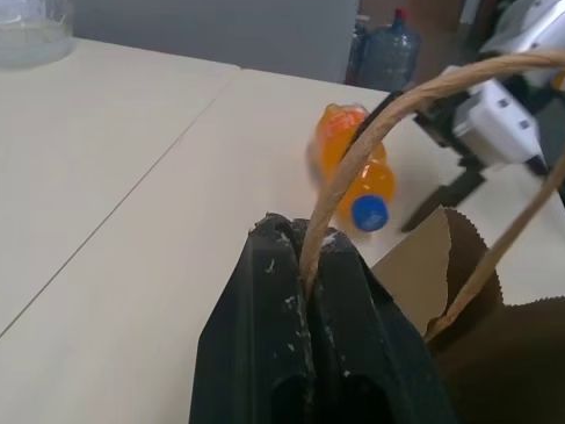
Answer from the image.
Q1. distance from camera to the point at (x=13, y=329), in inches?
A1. 11.4 inches

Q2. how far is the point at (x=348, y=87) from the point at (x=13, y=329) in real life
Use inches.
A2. 20.1 inches

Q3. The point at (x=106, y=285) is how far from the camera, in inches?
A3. 12.9 inches

